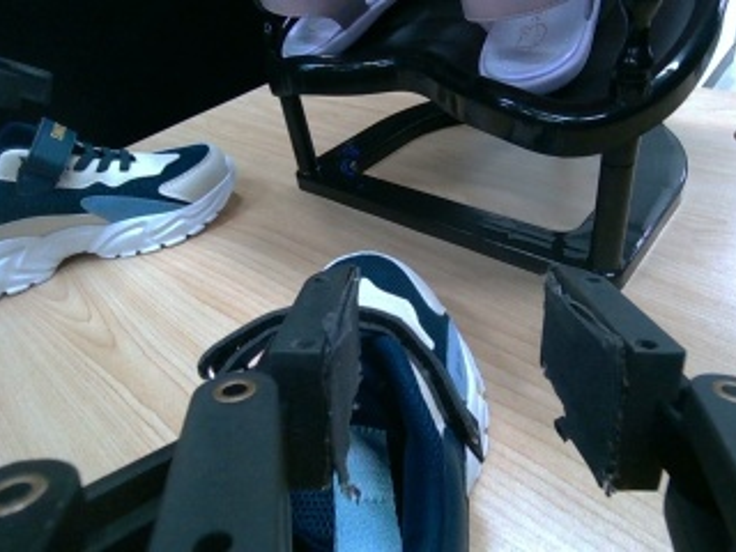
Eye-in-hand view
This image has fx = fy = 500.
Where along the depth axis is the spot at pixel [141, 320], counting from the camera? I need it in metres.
0.323
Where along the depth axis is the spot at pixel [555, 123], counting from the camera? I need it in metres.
0.214
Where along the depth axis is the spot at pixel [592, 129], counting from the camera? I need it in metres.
0.209
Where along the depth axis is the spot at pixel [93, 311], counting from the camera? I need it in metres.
0.339
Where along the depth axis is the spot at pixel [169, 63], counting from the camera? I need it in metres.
1.145
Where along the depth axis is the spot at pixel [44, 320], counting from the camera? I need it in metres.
0.342
